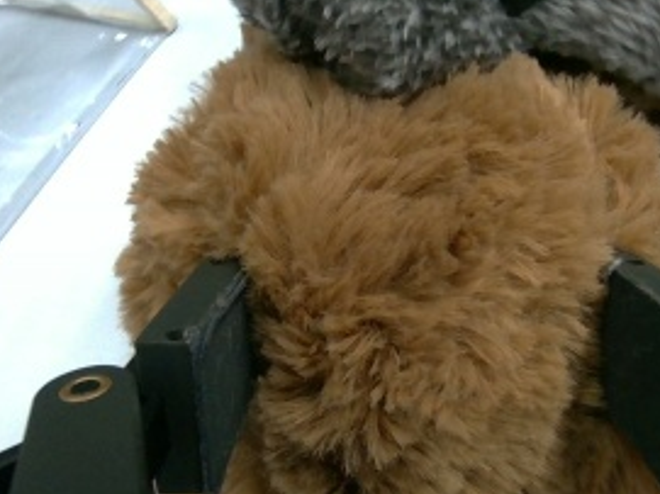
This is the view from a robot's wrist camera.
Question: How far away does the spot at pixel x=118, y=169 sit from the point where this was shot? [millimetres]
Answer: 249

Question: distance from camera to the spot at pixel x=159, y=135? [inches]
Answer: 10.3

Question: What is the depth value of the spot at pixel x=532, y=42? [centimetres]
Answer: 10.6

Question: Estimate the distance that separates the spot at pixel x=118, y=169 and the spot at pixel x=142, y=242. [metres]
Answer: 0.166

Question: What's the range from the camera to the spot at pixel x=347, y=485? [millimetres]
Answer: 84

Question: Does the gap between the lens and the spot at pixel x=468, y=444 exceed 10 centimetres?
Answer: no

